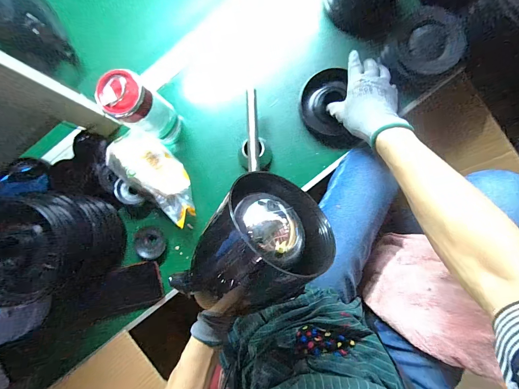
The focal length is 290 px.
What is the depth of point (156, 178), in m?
0.488
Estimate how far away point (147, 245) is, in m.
0.528
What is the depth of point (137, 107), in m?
0.434
